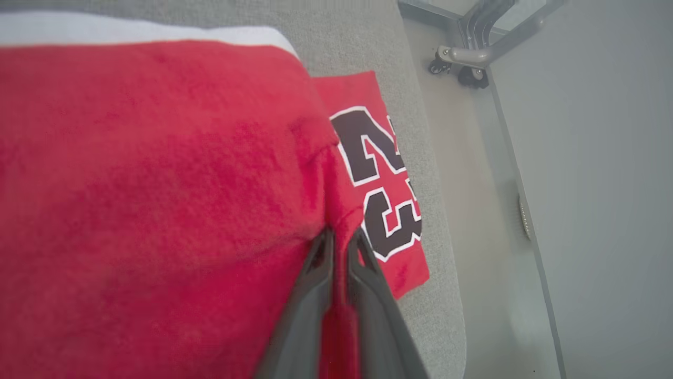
Operator: Which one's further back, the spot at pixel (380, 334) or the spot at pixel (458, 339)?
Robot: I think the spot at pixel (458, 339).
Operator: What's the depth of the spot at pixel (333, 17) in this frame?
Robot: Around 0.201 m.
Operator: Depth estimate for the spot at pixel (404, 347), please.
Robot: 0.056 m or so.
Operator: what depth is the spot at pixel (104, 16) at
Robot: It's 0.126 m away.
